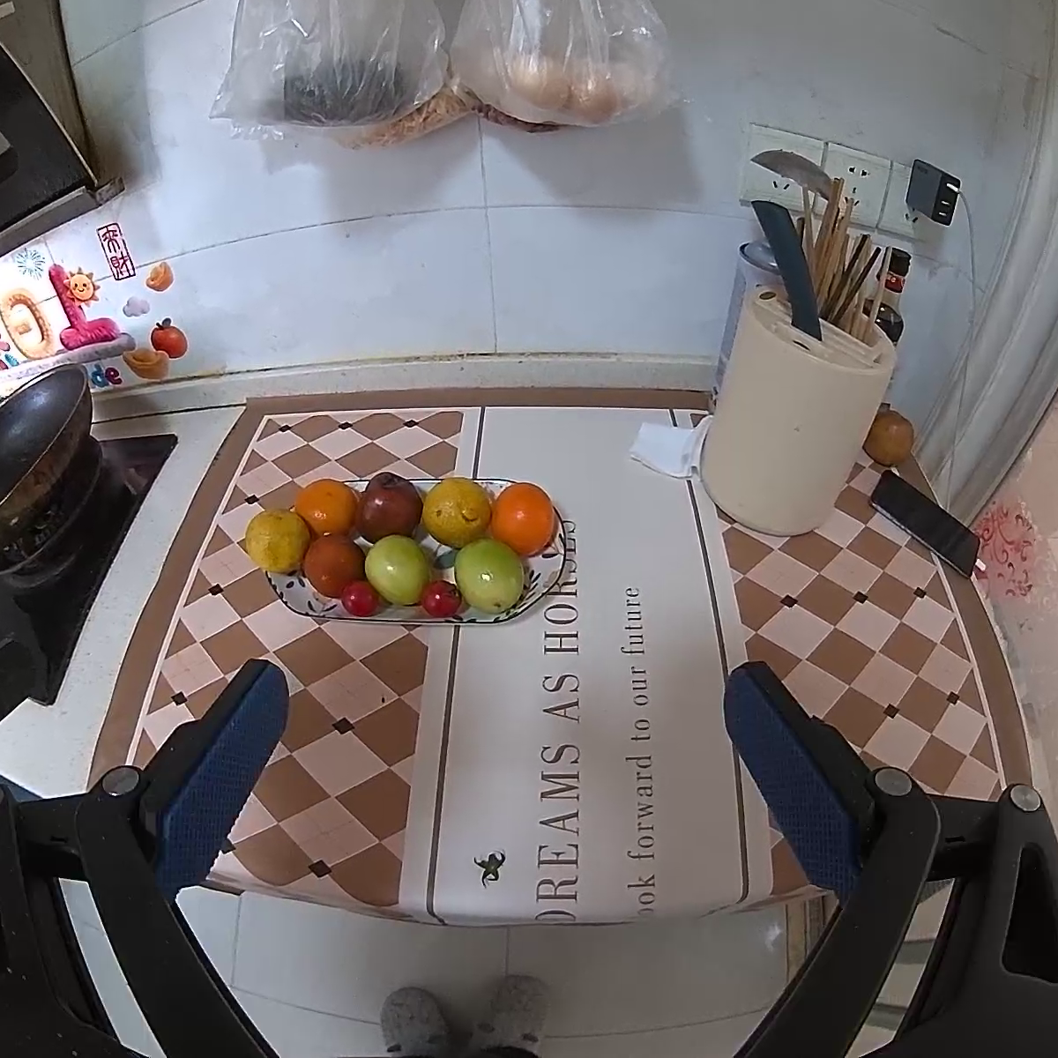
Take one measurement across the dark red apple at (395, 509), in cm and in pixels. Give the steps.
Physical span ≈ 5.6 cm
Edge pixels: (359, 504), (421, 513)
Span in the image = √((421 − 359)² + (513 − 504)²) = 63 px
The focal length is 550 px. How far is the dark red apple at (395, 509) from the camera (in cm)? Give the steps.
Distance from the camera = focal length × physical span ÷ span in the image = 550 × 5.6 ÷ 63 = 48.9 cm
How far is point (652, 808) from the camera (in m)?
0.345
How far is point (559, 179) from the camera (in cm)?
46.9
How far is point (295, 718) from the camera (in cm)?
40.3
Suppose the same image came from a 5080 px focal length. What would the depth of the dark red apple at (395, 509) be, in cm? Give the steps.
Distance from the camera = focal length × physical span ÷ span in the image = 5080 × 5.6 ÷ 63 = 451.6 cm
